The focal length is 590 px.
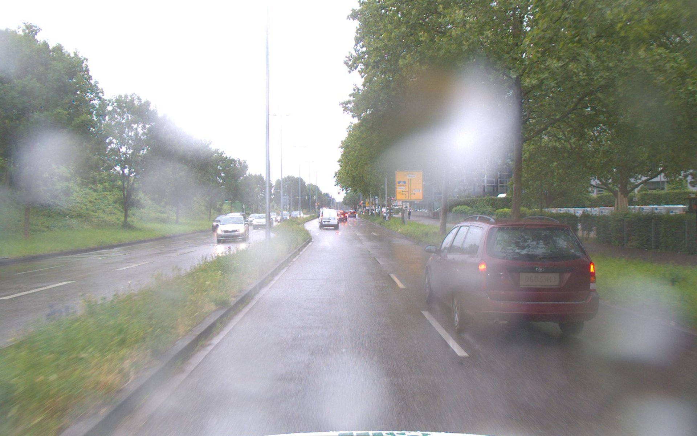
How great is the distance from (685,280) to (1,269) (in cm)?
2379

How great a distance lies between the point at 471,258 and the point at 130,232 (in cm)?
3717

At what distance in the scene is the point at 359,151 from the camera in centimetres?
6312

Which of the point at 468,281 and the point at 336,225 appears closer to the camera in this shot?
the point at 468,281

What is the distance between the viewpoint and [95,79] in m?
32.8

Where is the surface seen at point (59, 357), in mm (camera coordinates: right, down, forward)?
(-2138, 986, 4251)

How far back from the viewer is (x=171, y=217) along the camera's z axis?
66.9m

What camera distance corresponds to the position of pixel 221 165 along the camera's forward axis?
74463 millimetres

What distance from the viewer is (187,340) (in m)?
6.34

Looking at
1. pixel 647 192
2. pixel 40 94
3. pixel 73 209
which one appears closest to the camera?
pixel 40 94

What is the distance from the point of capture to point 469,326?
23.9 ft

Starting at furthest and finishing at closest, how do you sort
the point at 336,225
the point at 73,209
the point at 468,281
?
the point at 336,225 > the point at 73,209 > the point at 468,281

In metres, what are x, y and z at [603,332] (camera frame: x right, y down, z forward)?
(2.87, 1.30, 6.76)

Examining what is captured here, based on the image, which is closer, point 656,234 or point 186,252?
point 186,252

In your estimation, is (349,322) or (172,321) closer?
(172,321)

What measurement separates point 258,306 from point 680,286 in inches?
299

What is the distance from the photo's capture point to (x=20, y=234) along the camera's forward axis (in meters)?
33.8

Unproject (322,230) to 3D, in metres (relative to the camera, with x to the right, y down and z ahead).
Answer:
(-3.04, 1.48, 55.40)

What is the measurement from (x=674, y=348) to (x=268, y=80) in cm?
1672

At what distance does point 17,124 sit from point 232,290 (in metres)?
29.8

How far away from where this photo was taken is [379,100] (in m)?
33.6

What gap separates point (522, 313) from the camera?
256 inches

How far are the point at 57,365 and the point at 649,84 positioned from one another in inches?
662
